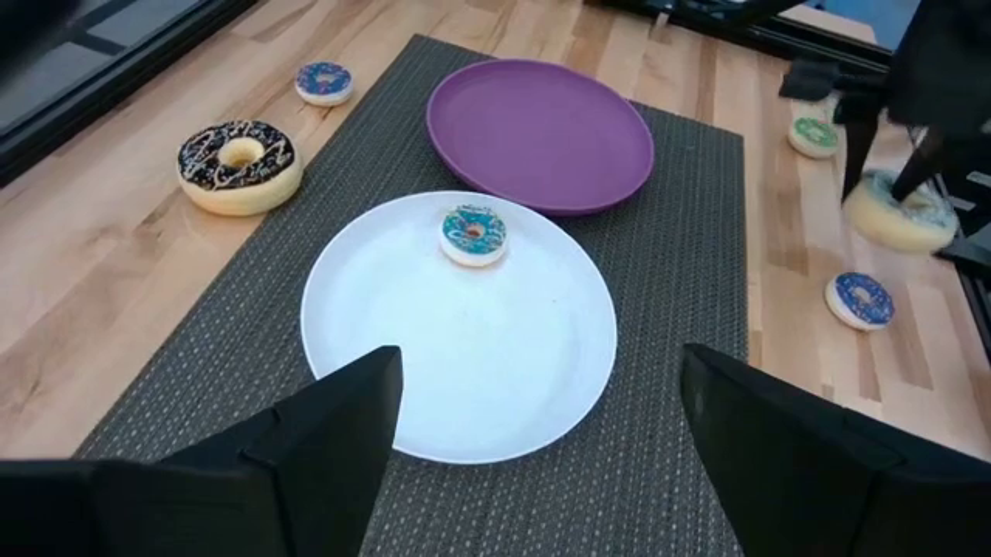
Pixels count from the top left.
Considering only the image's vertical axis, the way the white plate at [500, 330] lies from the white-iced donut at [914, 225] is down.
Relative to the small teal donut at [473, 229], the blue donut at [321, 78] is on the left in the image.
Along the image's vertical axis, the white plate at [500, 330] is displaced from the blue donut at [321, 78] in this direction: down.
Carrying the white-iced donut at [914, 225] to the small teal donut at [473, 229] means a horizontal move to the left in the frame.
